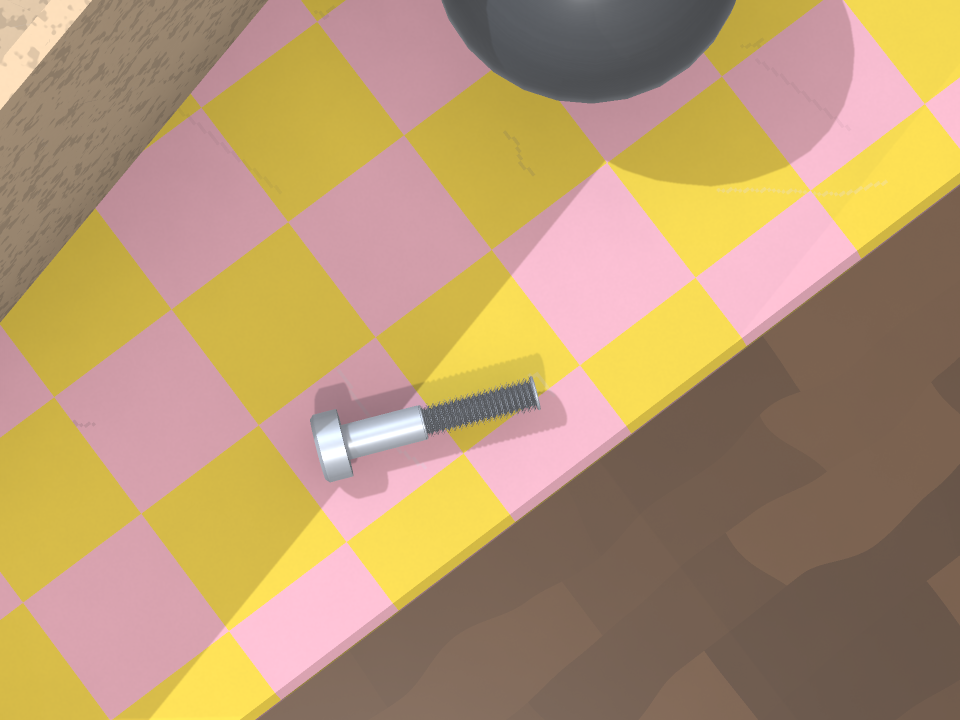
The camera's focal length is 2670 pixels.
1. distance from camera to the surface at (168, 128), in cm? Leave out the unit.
59.5
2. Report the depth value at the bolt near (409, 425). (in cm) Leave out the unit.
57.8
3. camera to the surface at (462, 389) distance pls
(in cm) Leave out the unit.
59.0
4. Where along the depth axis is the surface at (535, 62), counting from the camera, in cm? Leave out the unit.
54.8
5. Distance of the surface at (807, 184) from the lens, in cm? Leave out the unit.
59.4
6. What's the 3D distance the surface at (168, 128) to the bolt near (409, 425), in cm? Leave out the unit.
8.7
